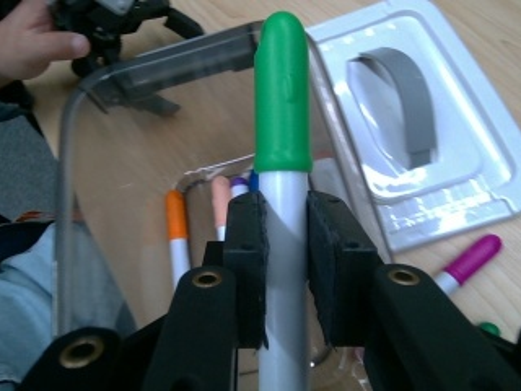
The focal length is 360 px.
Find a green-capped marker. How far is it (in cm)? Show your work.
Position in the image: (280, 59)
Endpoints: (256, 92), (308, 92)
Size in pixels = 308 − 256 = 52 px
Actual size ≈ 1.5 cm
Depth = focal length × actual size ÷ size in pixels = 360 × 1.5 ÷ 52 = 10.4 cm
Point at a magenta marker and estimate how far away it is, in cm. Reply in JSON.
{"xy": [485, 248], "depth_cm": 25.4}
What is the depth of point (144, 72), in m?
0.231
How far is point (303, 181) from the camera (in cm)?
10.2
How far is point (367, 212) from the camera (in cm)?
16.7
